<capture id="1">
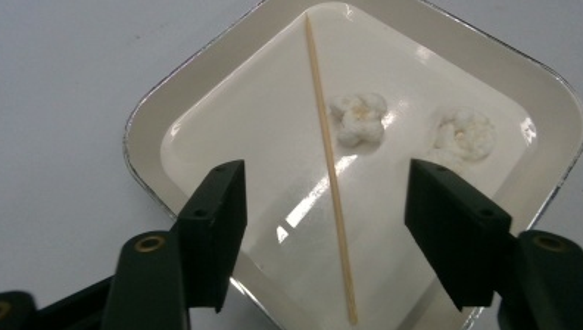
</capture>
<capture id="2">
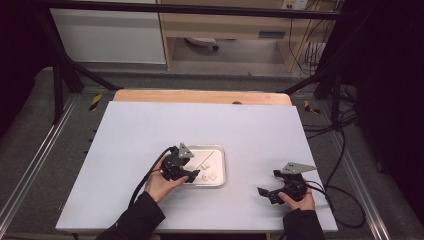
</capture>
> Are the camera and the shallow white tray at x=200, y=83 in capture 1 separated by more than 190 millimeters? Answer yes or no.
No
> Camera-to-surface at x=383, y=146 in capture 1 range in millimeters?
~143 millimeters
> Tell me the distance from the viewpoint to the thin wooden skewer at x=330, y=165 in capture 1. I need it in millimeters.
~141 millimeters
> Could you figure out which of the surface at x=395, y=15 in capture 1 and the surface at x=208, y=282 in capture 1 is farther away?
The surface at x=395, y=15 in capture 1
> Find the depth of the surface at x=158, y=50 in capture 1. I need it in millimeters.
~174 millimeters
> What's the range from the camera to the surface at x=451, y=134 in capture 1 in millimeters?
~134 millimeters
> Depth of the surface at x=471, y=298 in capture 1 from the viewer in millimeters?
~69 millimeters
